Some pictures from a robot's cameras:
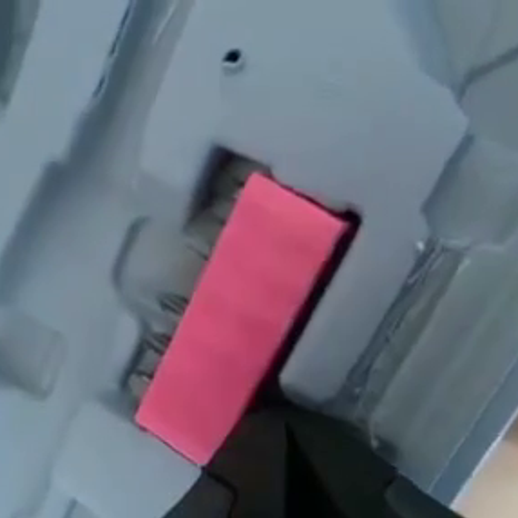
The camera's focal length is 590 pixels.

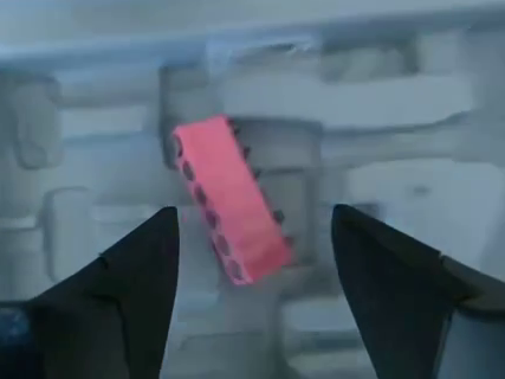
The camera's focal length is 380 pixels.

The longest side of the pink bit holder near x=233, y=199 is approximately 0.048 metres.
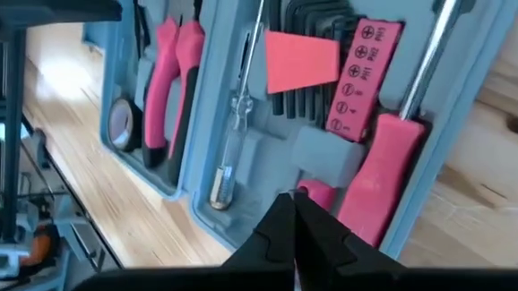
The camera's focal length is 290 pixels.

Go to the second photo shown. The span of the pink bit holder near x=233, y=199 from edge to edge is 0.018 metres.
